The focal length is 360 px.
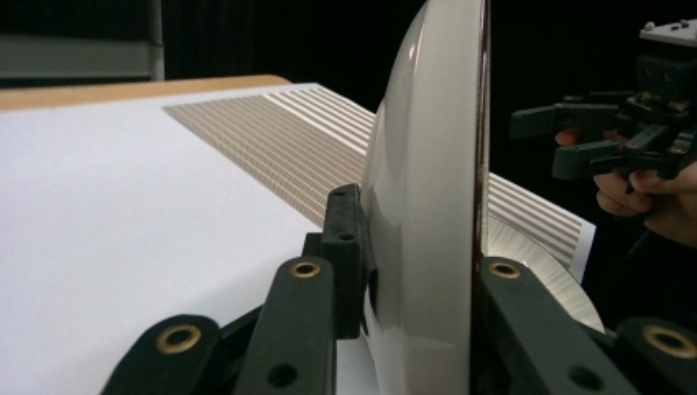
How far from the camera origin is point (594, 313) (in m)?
0.240

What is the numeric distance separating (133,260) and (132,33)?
1650 millimetres

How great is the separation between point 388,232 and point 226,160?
1.044 feet

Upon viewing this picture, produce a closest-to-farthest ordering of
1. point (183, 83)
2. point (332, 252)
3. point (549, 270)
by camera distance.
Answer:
point (332, 252), point (549, 270), point (183, 83)

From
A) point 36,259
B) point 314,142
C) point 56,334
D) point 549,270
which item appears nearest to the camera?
point 56,334

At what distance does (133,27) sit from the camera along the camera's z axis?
58.48 inches

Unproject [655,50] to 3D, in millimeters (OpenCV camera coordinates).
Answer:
(222, -107, 257)

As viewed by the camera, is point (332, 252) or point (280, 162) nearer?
point (332, 252)

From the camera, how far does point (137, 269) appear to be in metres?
0.229

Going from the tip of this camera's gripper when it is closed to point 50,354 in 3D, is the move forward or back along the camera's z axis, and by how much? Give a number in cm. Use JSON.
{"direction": "forward", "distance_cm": 6.1}

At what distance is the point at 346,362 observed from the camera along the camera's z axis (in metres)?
0.209

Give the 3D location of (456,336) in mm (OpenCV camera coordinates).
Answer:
(21, 27, 68)

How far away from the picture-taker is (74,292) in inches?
8.08

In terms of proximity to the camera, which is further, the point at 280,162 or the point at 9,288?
the point at 280,162

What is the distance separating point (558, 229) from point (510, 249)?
0.176 metres

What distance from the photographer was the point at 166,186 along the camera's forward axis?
30.4cm

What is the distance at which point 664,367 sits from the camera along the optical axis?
5.3cm

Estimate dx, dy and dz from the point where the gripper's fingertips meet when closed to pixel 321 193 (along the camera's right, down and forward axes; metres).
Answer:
(-0.037, -0.012, 0.241)

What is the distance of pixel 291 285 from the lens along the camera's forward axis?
6.9 centimetres

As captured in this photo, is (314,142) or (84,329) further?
(314,142)

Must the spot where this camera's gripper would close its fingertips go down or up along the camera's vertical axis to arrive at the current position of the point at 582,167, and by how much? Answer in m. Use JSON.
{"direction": "up", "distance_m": 0.031}

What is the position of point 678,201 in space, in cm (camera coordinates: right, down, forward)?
(26.2, 0.3, 28.2)

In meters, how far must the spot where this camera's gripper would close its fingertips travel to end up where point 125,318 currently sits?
0.172

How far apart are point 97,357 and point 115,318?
0.023 m

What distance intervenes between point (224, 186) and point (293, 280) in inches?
10.79

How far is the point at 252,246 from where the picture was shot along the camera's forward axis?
27.2cm

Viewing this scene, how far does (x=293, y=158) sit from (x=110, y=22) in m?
1.514
